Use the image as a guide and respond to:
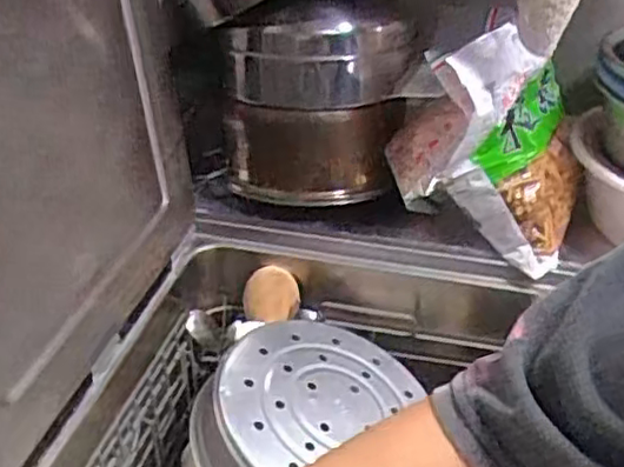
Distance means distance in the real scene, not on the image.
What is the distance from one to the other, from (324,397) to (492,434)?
1.570 ft

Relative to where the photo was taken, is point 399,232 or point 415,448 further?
point 399,232

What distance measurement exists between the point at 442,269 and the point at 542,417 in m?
0.568

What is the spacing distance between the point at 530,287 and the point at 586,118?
0.220m

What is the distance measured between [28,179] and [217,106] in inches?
15.75

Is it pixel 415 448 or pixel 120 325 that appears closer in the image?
pixel 415 448

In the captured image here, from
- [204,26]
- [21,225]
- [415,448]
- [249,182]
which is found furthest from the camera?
[249,182]

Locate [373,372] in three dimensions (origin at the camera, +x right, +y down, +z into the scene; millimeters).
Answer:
(65, 146, 803)

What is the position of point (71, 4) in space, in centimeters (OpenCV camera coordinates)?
(-23.4, -22.3, 74.1)

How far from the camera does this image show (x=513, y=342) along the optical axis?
0.296 metres

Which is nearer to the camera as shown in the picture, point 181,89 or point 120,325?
point 120,325

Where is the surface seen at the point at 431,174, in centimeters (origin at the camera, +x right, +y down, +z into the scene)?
(12.8, -6.3, 81.3)

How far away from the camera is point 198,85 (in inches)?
35.62

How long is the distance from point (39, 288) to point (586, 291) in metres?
0.432

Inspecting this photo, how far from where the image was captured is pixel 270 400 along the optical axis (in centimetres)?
72.9

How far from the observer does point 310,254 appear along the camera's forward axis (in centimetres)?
86.8

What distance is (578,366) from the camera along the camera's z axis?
27.8 cm

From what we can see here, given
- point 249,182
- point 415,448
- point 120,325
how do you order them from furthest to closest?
point 249,182, point 120,325, point 415,448

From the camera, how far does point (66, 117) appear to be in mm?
605

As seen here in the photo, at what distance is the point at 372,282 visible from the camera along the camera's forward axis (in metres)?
0.865

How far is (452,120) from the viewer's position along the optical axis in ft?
2.565

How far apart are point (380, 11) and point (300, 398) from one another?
0.505 m

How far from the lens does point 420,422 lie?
0.306m
